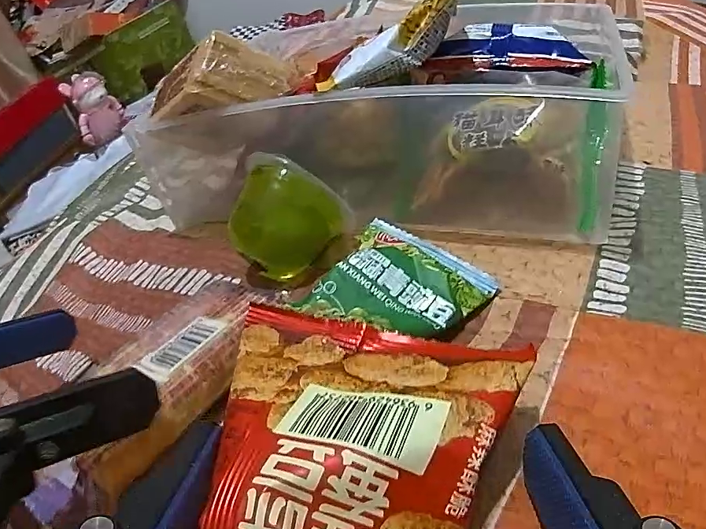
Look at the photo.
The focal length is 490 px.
### Starting a slow upward pan at the bottom of the picture, which would a viewer see before the other: the pink toy or the green jelly cup?
The green jelly cup

### Which side of the green jelly cup is the midpoint between the green jelly cup and the green pea packet at 412,285, left or right?
Right

### Sweeping your eyes across the image from left to right, which do you reach first, the long biscuit pack or the green pea packet at 412,285?
The long biscuit pack

### If a reach ended at the green jelly cup instead of the pink toy, which way must the arm go to fix it, right or left?
Left

### Should the camera swing right or left to carry the pink toy away from the centre of the view?
Right

### Which way should the long biscuit pack slide to get farther from the centre of the photo, right or left?
Left

